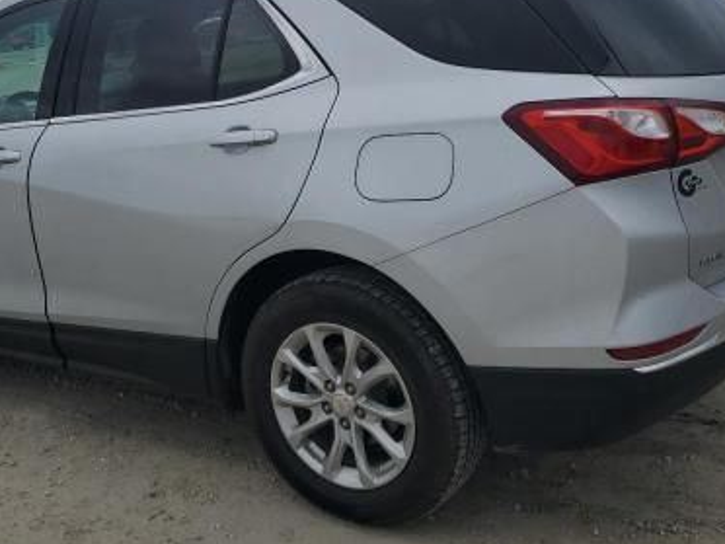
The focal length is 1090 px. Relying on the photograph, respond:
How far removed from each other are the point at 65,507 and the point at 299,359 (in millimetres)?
1012

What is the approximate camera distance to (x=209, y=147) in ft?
11.0

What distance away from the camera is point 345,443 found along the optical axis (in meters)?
3.34

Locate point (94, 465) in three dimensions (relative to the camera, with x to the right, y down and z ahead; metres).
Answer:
(-0.98, 0.71, 3.95)

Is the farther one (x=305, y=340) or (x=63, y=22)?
(x=63, y=22)

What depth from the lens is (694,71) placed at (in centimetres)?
302

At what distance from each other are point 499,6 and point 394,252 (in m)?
0.74

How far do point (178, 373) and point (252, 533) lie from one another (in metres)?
0.59

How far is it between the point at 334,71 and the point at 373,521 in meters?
1.36

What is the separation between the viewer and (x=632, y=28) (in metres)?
3.00

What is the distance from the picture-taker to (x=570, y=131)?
281cm

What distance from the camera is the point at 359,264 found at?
10.4 feet

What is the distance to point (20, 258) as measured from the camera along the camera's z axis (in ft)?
13.0

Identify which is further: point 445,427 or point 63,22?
point 63,22

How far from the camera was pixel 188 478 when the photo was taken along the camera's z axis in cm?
381

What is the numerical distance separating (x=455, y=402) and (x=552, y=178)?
683 mm

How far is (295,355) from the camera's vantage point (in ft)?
10.9

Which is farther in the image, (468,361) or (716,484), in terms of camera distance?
(716,484)

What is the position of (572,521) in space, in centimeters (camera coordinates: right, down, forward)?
(63, 76, 341)

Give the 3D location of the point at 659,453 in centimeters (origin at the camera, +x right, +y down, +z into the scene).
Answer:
(100, 61, 379)

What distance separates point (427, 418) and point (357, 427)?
0.95 ft
